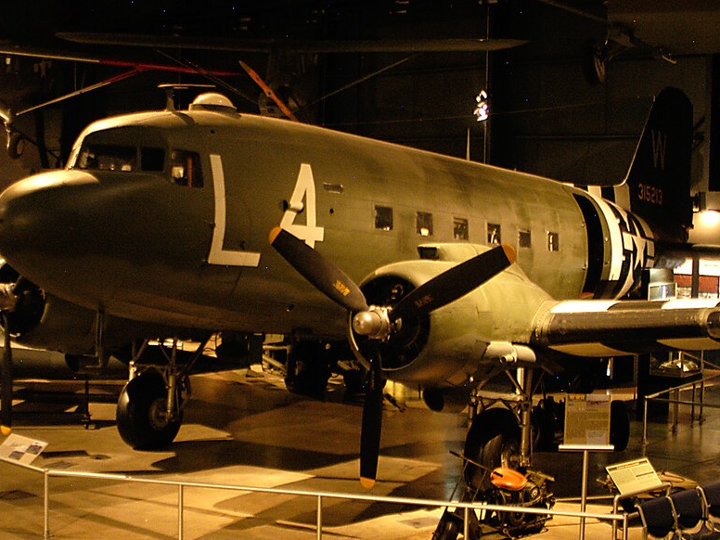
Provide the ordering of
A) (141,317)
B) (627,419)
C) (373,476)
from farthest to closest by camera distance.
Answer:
(627,419)
(141,317)
(373,476)

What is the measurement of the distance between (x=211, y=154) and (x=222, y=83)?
39.9ft

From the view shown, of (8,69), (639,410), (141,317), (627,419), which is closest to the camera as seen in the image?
(141,317)

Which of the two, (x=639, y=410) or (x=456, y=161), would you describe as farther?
(x=639, y=410)

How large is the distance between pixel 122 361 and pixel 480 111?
47.9ft

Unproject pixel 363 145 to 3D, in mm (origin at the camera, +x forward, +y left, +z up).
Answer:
(13162, -46, 1733)

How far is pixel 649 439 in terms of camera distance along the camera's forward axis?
622 inches

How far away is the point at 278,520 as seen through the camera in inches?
409

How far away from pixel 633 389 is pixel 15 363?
13005mm

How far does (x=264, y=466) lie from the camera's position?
522 inches

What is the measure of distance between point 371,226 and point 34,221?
4250mm

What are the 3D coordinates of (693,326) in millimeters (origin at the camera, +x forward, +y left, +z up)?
(10718, -3805, -640)

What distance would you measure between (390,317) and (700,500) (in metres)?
3.50

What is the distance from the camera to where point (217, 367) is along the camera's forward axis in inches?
601

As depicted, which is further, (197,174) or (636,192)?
(636,192)

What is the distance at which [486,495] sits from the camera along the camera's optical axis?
32.6 feet

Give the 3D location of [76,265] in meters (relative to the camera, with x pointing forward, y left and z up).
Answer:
(10.64, 3.17, 0.05)

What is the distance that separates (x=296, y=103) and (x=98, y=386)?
25.3 feet

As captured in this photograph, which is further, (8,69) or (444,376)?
(8,69)

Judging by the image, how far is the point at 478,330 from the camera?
1032 cm

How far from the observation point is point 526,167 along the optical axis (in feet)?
90.9

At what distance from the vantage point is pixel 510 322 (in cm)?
1077

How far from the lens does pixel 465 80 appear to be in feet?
92.8
